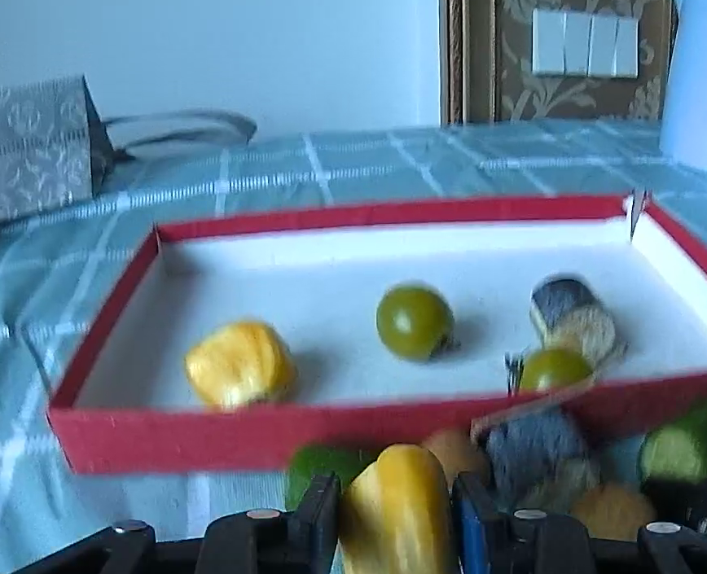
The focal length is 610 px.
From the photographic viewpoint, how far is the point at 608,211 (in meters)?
0.380

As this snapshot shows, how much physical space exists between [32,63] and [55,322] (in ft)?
1.845

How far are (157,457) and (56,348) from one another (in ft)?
0.451

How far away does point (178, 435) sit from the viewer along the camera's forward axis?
0.689 ft

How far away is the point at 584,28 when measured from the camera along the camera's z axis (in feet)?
2.495

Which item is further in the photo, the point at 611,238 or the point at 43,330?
the point at 611,238

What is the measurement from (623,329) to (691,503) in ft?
0.478

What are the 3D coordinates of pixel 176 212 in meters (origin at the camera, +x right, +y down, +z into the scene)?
(-0.147, -0.063, 0.490)

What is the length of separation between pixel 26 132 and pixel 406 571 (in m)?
0.537

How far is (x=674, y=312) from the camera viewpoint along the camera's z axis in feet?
1.003

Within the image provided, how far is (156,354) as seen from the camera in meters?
0.297

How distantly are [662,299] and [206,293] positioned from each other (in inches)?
10.43

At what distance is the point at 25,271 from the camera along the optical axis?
0.407m

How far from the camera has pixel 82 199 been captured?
0.531 metres

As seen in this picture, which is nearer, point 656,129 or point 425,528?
point 425,528

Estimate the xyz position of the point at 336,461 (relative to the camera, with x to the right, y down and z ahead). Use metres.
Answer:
(-0.006, 0.055, 0.189)

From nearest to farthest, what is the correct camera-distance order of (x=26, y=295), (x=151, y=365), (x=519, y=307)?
(x=151, y=365)
(x=519, y=307)
(x=26, y=295)

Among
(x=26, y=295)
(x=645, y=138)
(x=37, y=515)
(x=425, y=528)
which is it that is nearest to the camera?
(x=425, y=528)

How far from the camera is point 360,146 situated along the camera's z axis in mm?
635

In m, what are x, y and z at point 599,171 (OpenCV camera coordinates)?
(0.230, -0.113, 0.539)

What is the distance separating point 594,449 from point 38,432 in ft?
0.794

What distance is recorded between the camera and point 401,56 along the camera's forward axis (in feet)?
2.631

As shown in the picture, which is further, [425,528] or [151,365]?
[151,365]
